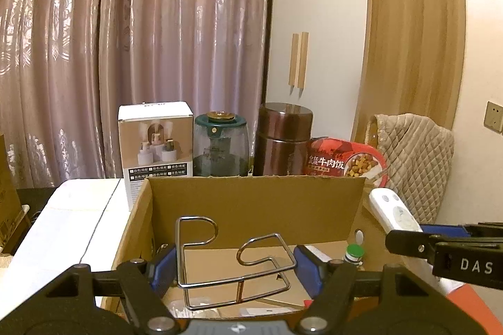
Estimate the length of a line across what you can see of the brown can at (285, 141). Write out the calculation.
Actual size ≈ 10.5 cm
Edge pixels: (255, 137), (308, 144)
Apparent size = sqrt((308 - 255)^2 + (144 - 137)^2) = 53 px
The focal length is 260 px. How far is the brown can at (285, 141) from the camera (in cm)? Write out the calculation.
Distance from the camera = focal length * actual size / apparent size = 260 * 10.5 / 53 = 51.5 cm
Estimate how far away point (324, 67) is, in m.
0.75
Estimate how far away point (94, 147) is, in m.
1.27
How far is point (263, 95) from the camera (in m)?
1.34
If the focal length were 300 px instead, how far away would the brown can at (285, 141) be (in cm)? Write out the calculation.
Distance from the camera = focal length * actual size / apparent size = 300 * 10.5 / 53 = 59.4 cm
